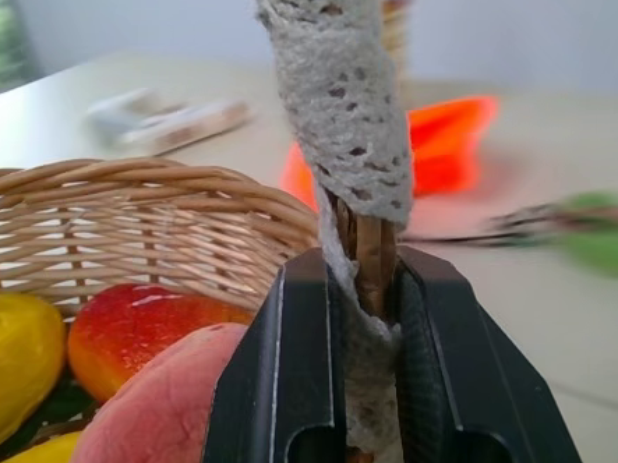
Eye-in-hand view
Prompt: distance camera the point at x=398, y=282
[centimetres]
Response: 8

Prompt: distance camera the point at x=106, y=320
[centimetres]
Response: 22

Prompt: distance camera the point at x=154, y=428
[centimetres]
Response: 13

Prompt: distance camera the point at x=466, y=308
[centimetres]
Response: 7

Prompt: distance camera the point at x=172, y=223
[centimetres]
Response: 23

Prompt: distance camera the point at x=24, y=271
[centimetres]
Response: 24

